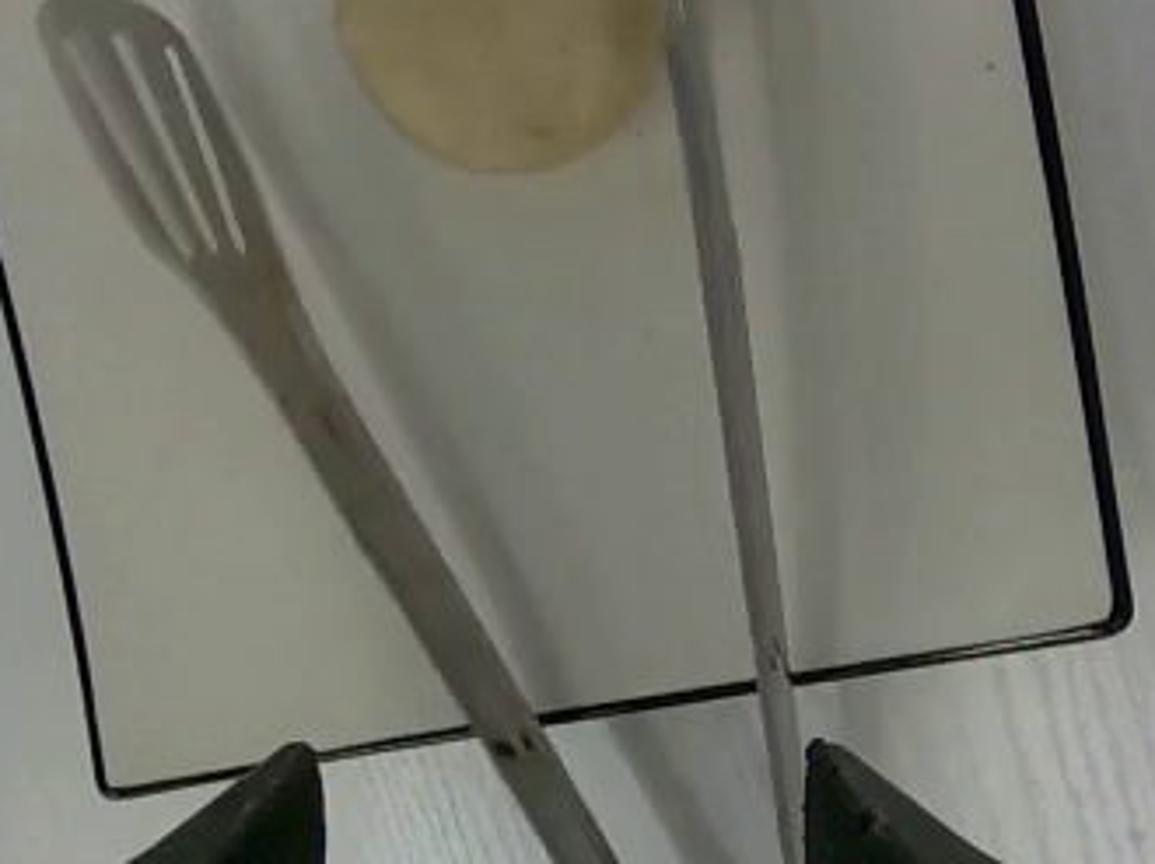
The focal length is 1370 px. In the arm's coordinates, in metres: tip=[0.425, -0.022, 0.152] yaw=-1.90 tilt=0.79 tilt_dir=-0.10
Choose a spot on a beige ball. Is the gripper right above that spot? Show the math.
Beige ball: pixel (498, 8)
Going straight down, the gripper lands at: (712, 623)
Offset right in the image ≈ -0.032 m
Offset up in the image ≈ 0.111 m
Image right, in the arm's axes = (cos(yaw), sin(yaw)) = (cos(-1.90), sin(-1.90)) = (-0.323, -0.946)
Image up, in the arm's axes = (-sin(yaw), cos(yaw)) = (0.946, -0.323)
Move = offset right × image right + offset up × image up = -0.032 × (-0.323, -0.946) + 0.111 × (0.946, -0.323) = (0.115, -0.006) m
Target = tip + move = (0.425, -0.022) + (0.115, -0.006) = (0.540, -0.028) m
Length of the move = √(0.115² + (-0.006)²) = 0.115 m
Lined up (within 0.02 m)? 0.115 ≥ 0.02, so no
